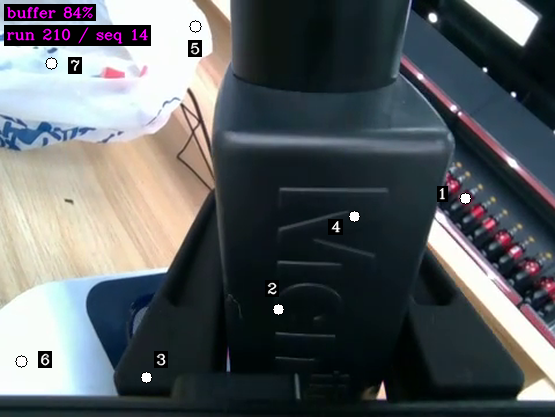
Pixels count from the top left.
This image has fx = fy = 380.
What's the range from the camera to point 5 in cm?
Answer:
32.6 centimetres
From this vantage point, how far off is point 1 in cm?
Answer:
186.1 centimetres
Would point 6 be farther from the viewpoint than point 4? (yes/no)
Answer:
yes
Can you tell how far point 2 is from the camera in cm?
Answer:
7.2 centimetres
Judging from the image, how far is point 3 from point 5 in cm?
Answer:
32.7 centimetres
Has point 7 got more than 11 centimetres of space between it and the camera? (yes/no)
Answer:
yes
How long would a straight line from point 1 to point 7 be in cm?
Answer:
196.7 centimetres
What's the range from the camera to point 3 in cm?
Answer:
6.3 centimetres
